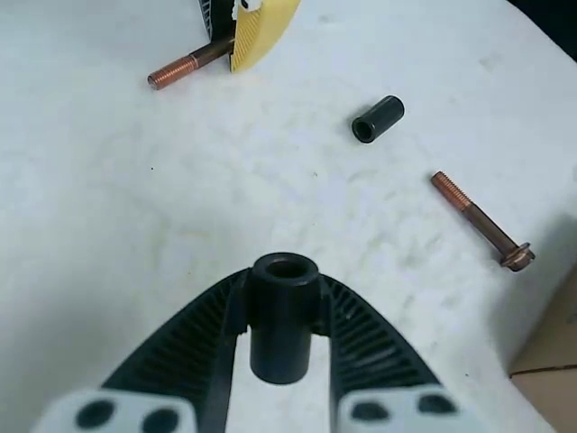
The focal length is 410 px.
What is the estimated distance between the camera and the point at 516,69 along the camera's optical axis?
1.141 ft

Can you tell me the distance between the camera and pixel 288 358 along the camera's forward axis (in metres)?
0.127

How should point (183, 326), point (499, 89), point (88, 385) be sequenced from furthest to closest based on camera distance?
point (499, 89) → point (88, 385) → point (183, 326)

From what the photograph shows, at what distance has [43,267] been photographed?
0.576 ft

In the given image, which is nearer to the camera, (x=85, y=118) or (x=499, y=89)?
(x=85, y=118)

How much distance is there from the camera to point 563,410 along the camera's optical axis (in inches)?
7.73

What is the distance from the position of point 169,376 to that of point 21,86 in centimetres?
19.8

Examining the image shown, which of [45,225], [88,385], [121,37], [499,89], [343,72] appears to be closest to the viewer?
[88,385]

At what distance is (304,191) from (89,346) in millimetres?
129

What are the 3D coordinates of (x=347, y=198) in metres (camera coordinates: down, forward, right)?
(-0.011, 0.238, 0.029)

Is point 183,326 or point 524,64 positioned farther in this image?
point 524,64

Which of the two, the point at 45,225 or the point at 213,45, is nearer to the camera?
the point at 45,225

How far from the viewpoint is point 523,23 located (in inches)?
15.18

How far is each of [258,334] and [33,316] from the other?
0.341 ft

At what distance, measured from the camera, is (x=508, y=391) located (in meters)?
0.213

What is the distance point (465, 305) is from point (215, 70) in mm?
202

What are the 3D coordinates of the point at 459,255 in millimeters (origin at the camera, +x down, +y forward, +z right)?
(23, 242, 96)

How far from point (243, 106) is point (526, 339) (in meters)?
0.211

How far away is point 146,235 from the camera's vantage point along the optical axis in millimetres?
194

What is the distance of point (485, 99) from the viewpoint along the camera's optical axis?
0.316 m

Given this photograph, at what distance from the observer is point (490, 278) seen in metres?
0.241

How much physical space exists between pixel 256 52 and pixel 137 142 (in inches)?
3.15

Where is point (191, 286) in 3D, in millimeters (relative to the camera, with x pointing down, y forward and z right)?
(32, 190, -49)
